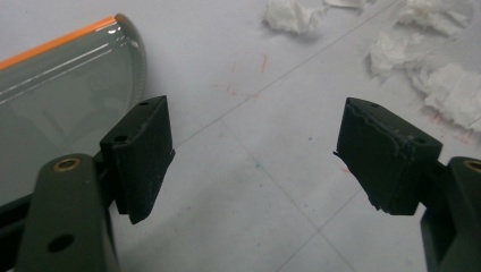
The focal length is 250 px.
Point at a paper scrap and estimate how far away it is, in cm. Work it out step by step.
Location: (289, 17)
Opposite edges: (265, 11), (318, 21)
Apparent size = √((318 - 265)² + (21 - 11)²) = 54 px
Actual size ≈ 4.5 cm
Distance = focal length × actual size / apparent size = 250 × 4.5 / 54 = 20.8 cm
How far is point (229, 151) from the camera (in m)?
0.155
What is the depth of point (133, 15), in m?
0.216
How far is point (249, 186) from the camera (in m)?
0.145
